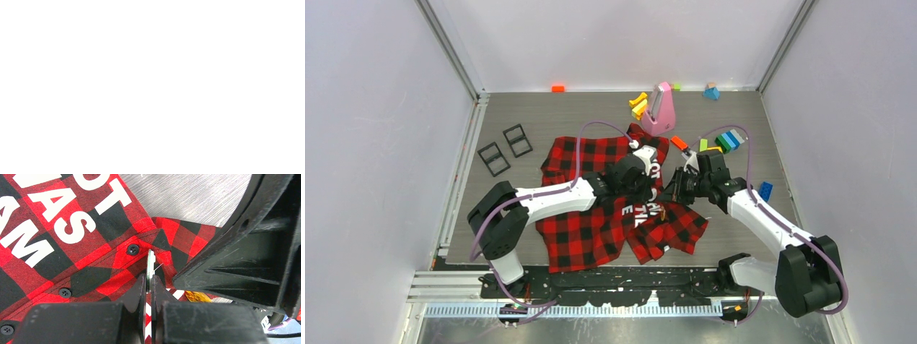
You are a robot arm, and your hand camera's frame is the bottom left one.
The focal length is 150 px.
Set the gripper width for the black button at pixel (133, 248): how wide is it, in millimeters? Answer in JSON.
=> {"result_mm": 12}
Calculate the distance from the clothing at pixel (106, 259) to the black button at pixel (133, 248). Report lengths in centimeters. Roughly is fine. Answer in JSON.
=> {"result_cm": 3}
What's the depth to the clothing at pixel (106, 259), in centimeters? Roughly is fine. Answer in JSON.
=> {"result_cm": 15}
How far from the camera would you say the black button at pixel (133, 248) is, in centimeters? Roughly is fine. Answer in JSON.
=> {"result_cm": 15}
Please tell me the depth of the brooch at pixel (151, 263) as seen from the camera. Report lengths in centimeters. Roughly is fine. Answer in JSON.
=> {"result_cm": 14}
